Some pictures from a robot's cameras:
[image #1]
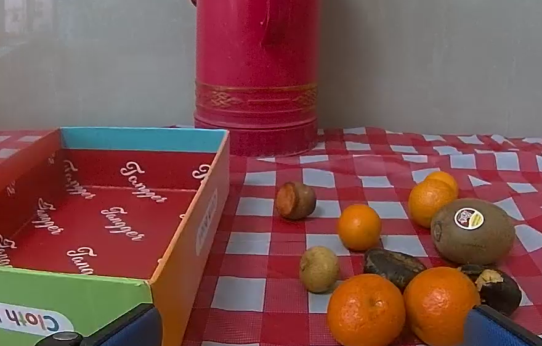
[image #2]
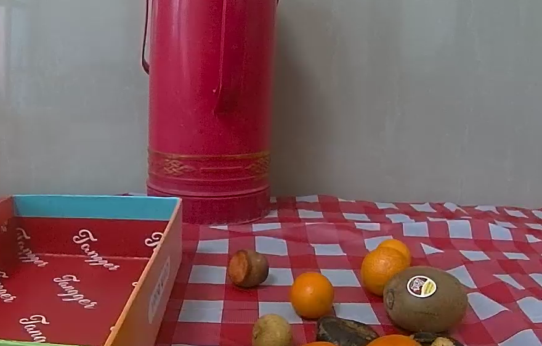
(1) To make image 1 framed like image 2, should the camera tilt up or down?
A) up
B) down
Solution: A)
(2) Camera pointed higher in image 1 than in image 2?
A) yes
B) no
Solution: B)
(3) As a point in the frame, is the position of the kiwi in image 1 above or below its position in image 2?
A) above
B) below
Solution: A)
